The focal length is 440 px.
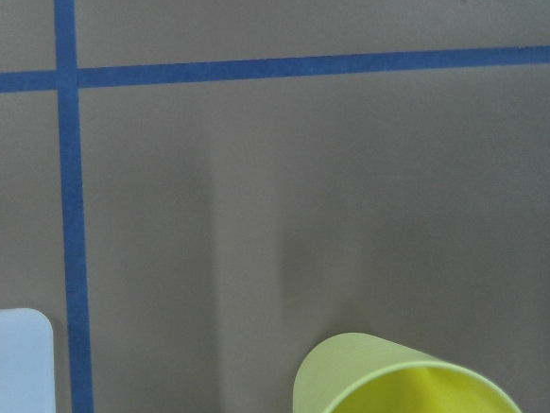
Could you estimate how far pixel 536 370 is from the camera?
0.246 metres

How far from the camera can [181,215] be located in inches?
8.98

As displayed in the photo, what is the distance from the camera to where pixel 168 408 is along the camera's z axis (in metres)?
0.221

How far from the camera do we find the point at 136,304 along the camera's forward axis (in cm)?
22.2

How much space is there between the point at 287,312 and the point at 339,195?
68 millimetres

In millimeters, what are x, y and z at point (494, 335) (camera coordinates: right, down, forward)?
(121, 71, 245)

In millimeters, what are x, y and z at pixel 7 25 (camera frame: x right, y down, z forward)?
(-139, -94, 224)

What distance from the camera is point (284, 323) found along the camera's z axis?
23.1 centimetres

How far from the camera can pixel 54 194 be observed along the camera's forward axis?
0.221 metres

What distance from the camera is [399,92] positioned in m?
0.248

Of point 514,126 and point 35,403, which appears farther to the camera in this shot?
point 514,126

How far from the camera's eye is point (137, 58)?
0.231 m

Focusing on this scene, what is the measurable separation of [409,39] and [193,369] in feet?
0.708

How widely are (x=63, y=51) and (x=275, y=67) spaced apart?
111 mm

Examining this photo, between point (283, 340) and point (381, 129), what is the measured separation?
126mm

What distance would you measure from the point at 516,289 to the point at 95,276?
227 mm

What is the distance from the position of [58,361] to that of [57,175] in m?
0.093

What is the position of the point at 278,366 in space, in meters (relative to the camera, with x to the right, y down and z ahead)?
(0.002, 0.083, 0.229)

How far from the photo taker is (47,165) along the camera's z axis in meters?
0.221
